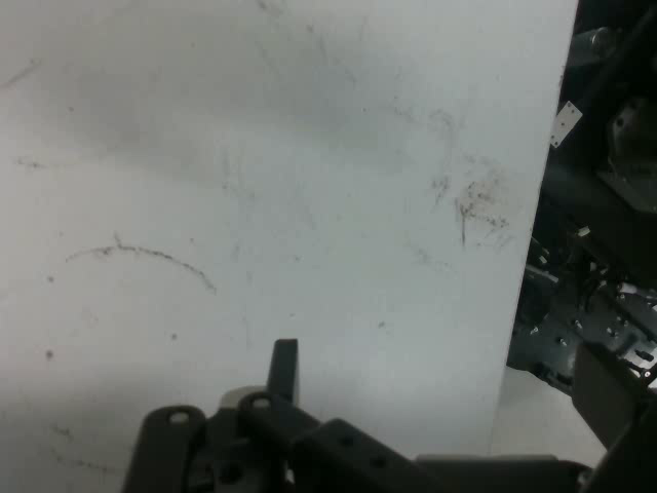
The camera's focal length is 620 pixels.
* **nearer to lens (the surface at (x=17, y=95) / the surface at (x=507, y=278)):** surface at (x=17, y=95)
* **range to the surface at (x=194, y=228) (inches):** 11
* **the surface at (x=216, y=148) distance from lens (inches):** 11
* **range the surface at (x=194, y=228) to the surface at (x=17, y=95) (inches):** 4
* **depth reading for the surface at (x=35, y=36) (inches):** 10
